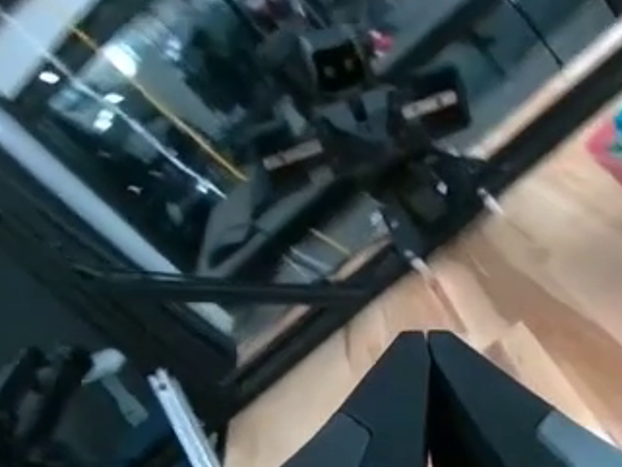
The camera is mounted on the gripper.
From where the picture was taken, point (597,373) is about 40.4 cm away.
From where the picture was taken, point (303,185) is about 56.0 cm away.
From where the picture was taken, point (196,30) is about 341.6 cm away.
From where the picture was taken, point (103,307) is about 72.4 cm away.
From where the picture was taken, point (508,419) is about 6.9 cm away.
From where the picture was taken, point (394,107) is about 51.8 cm away.
